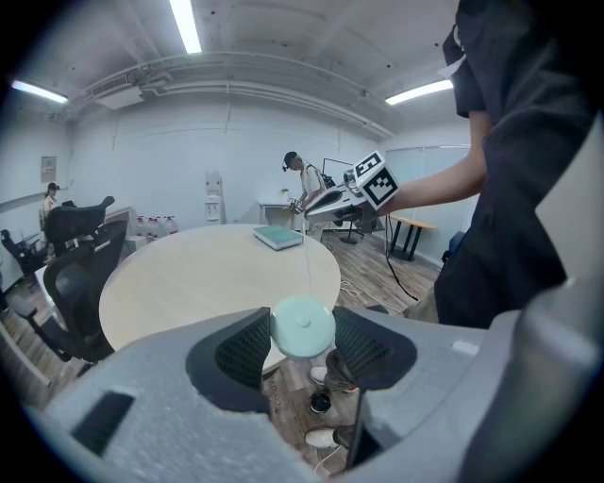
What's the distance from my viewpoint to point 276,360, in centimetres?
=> roughly 21.3cm
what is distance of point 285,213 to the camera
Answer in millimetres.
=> roughly 3112mm
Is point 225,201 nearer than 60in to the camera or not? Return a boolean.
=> false
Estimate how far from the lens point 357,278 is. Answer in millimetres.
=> roughly 1787mm
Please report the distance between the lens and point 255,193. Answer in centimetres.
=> roughly 273.9cm
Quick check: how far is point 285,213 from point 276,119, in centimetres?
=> roughly 202.7cm
